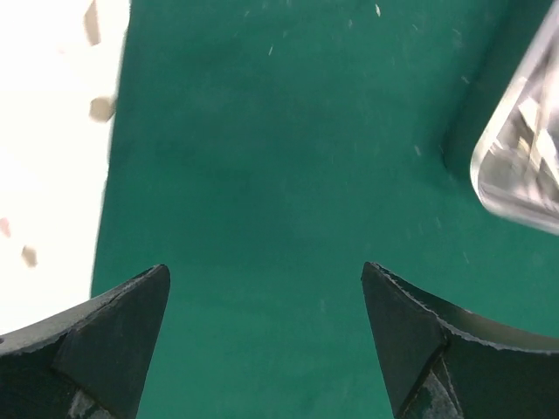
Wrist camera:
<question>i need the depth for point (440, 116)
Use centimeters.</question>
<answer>~21.5 cm</answer>
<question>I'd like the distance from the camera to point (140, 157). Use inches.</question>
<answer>~8.0 in</answer>
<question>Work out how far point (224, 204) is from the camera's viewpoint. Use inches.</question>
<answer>~8.7 in</answer>
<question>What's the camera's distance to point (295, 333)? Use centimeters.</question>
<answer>~26.5 cm</answer>
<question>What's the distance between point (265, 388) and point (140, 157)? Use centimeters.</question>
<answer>~21.1 cm</answer>
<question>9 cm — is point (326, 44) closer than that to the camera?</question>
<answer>no</answer>
